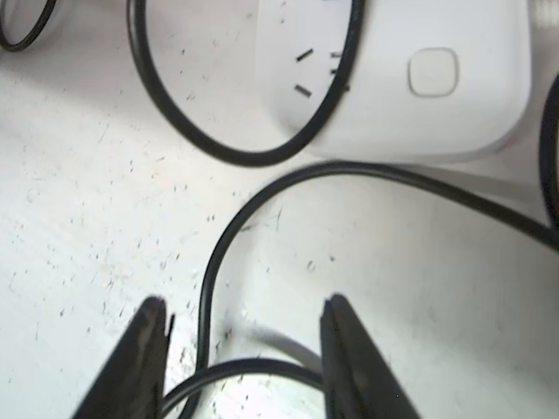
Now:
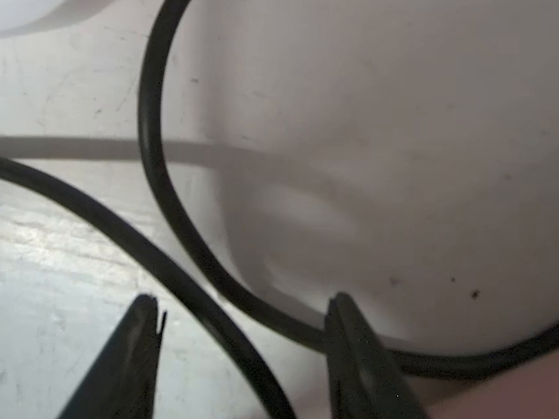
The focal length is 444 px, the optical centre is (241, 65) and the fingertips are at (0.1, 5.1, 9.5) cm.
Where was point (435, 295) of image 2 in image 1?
out of view
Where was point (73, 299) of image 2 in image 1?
[447, 296]
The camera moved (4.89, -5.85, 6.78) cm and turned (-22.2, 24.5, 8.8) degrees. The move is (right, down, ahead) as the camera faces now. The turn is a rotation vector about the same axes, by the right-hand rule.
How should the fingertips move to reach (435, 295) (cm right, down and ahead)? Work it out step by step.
Same point in image 1: out of view, so can't triangulate
Estimated depth ≈ 11.9 cm
Right of the camera ≈ 5.2 cm
Down from the camera ≈ 5.8 cm
From the fingertips = (right, down, depth) − fingertips = (5.2, 5.8, 11.9) − (0.1, 5.1, 9.5) = (5.1, 0.7, 2.4) cm
Between the fingers? no
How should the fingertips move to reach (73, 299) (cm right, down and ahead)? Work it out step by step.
Same point in image 1: (447, 296)
Lens distortion: small
Corrected for the turn = (447, 296) rotated by (22.2, -24.5, -8.8) degrees = (248, 79)
Shift in y = 79 − 299 = -220 px
Pixels from centre = 79 − 65 = 14 px
Depth = (focal length × move down − pixels from centre × move ahead) ÷ shift = (444 × (-5.85) − 14 × 6.78) ÷ (-220) = (-2597.4 − 94.92) ÷ (-220) = -2692.32 ÷ (-220) = 12.2 cm
Right of the camera ≈ -4.6 cm
Down from the camera ≈ 6.0 cm
From the fingertips = (right, down, depth) − fingertips = (-4.6, 6.0, 12.2) − (0.1, 5.1, 9.5) = (-4.7, 0.9, 2.7) cm
Between the fingers? no
